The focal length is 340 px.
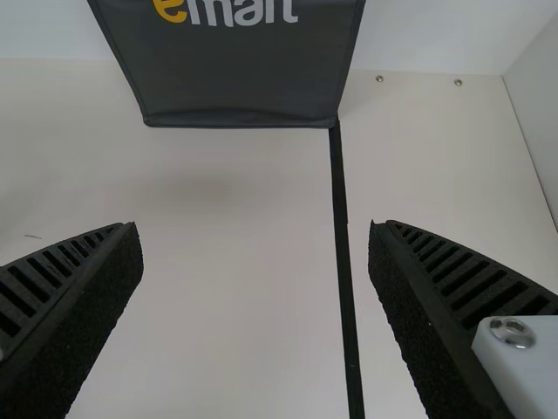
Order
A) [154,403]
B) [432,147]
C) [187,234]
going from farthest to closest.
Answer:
[432,147]
[187,234]
[154,403]

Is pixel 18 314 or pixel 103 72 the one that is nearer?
pixel 18 314

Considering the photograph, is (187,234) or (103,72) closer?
(187,234)

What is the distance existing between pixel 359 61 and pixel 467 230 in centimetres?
32.9

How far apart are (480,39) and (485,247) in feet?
1.106

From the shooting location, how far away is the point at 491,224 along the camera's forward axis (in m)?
0.483

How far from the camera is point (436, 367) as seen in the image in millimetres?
70

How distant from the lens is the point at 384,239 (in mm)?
101

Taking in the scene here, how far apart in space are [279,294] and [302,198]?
138mm

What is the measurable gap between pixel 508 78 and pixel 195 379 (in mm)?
685

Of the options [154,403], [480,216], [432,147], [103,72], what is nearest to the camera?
[154,403]

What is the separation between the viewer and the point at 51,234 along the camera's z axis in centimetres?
44.8

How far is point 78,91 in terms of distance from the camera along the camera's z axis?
551 mm

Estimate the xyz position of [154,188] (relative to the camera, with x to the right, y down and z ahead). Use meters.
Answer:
(-0.176, -0.030, 0.482)

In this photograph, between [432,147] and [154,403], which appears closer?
[154,403]

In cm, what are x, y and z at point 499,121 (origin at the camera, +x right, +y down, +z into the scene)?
(36.6, -14.6, 56.6)

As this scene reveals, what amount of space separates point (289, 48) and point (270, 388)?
0.390 metres

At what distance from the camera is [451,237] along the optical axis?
1.548 feet

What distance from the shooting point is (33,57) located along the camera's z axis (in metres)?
0.573

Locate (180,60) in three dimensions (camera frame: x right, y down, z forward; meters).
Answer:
(-0.120, -0.180, 0.413)

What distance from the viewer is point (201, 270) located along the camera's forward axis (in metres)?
0.435

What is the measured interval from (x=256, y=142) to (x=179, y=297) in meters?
0.249

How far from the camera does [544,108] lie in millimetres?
516
